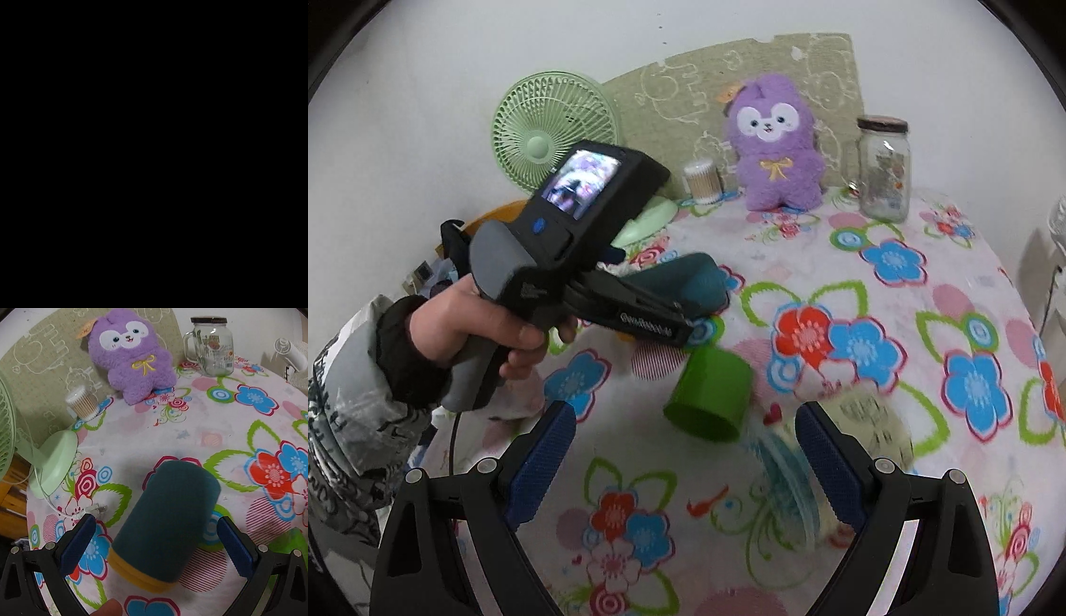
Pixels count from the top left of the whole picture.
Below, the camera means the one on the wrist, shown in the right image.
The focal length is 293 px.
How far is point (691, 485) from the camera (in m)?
0.175
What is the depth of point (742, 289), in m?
0.301
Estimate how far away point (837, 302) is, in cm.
24.7
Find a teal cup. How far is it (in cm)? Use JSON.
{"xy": [694, 284], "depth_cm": 26.3}
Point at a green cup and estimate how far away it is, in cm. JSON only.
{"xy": [710, 396], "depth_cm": 16.8}
